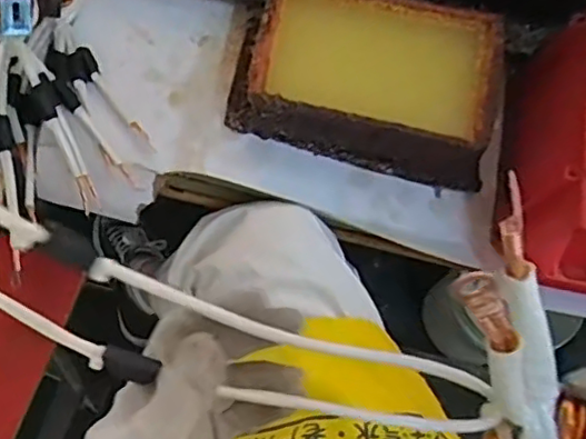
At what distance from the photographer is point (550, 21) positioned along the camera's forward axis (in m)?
0.703

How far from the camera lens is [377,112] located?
63.2cm

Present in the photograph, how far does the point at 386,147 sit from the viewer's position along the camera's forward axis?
0.621m

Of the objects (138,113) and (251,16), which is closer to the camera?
(138,113)

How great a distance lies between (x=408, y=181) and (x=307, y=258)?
15.1 centimetres

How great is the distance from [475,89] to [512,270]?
30.1cm

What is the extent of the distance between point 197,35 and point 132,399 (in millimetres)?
418

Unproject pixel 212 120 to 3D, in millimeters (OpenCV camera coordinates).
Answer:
(-76, -90, 624)

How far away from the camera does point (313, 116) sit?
1.927 ft

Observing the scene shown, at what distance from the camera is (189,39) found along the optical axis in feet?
2.145

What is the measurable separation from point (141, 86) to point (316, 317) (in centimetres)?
27.5

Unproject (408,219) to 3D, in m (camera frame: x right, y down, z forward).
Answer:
(0.096, 0.002, 0.633)

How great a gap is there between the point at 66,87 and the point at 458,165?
0.345 metres

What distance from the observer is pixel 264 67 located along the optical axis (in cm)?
58.6

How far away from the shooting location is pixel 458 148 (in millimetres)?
602

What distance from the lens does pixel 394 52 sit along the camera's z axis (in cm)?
63.8

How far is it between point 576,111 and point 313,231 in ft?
0.696

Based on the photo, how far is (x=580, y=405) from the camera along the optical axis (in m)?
0.403

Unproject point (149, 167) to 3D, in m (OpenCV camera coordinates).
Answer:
(-0.129, -0.047, 0.594)
